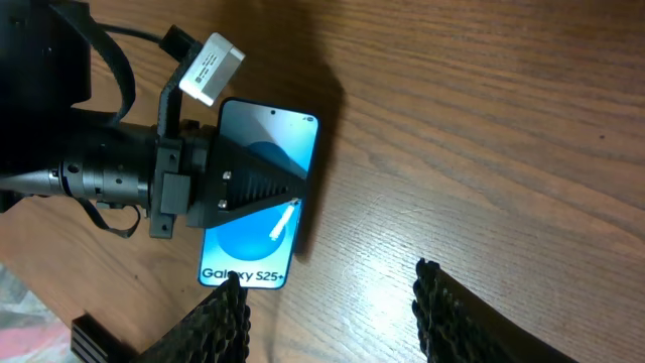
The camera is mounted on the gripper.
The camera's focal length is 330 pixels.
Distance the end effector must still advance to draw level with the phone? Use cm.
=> 15 cm
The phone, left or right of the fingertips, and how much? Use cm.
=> 6 cm to the left
